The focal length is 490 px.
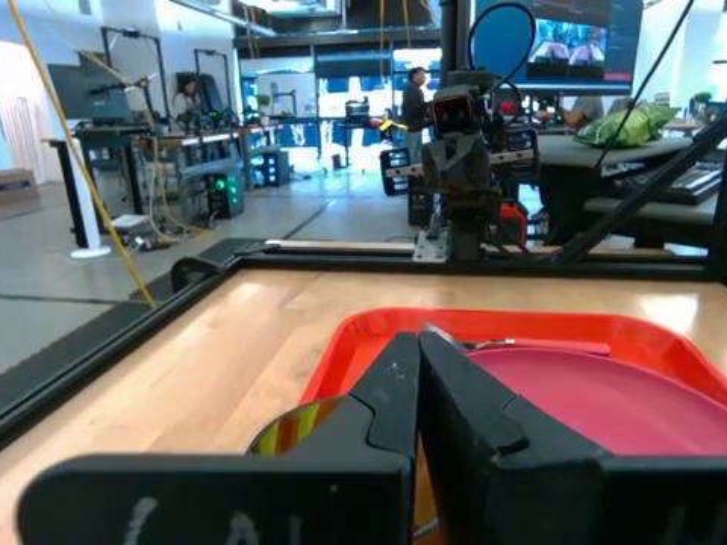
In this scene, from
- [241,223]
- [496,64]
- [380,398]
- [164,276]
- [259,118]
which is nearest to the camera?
[380,398]

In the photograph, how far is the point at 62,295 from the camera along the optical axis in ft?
10.523

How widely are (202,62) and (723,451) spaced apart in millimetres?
6224

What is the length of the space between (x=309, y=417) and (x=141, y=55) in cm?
618.7

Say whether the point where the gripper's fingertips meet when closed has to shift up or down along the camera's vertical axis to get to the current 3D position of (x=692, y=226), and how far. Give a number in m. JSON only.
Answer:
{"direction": "up", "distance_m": 0.097}

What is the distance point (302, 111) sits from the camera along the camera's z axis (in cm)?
566.7

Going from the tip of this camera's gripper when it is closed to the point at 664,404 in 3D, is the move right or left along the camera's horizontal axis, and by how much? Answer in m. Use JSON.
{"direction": "right", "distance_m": 0.219}

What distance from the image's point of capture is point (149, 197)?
4.753 meters

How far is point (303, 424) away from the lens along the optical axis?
0.715ft

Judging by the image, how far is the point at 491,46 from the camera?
3.468ft

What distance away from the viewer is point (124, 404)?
1.439 ft

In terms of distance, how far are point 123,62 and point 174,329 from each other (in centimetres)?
572.6

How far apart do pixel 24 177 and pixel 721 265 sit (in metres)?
6.603

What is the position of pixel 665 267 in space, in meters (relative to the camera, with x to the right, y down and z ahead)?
(0.442, -0.008, 0.704)

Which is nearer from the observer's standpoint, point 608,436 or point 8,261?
point 608,436

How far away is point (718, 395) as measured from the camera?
1.205ft

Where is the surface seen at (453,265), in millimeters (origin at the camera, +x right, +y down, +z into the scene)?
(138, -10, 749)

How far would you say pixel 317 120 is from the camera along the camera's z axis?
555.8cm

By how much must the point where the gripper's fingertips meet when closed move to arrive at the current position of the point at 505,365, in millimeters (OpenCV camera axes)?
(116, 64, 330)

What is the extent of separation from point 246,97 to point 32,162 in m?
2.570

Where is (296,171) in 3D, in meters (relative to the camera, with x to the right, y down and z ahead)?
(-0.826, -1.239, 6.076)

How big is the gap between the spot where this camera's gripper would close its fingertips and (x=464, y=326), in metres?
0.470

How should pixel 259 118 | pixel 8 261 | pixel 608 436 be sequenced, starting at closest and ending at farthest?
pixel 608 436 < pixel 8 261 < pixel 259 118

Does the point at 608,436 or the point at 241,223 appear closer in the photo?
the point at 608,436

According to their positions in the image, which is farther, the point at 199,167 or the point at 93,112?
the point at 199,167

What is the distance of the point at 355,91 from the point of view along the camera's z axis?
5.500m

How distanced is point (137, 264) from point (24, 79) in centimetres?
330.8
